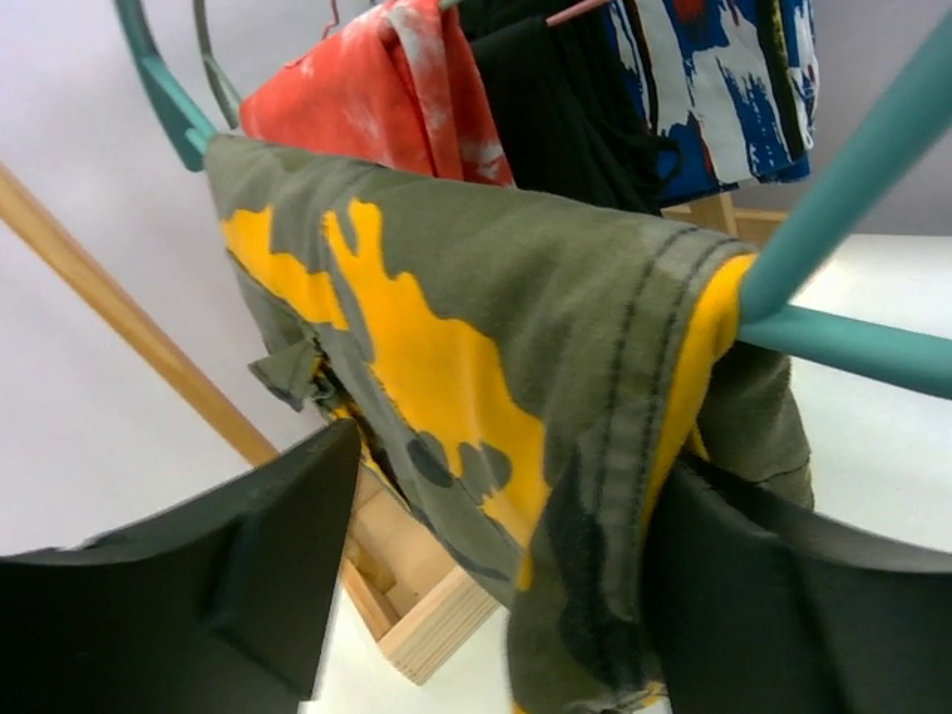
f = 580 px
How far are the tips of the gripper jaws from the cloth at pixel (533,371), in m? Leave out the unit. -> 0.048
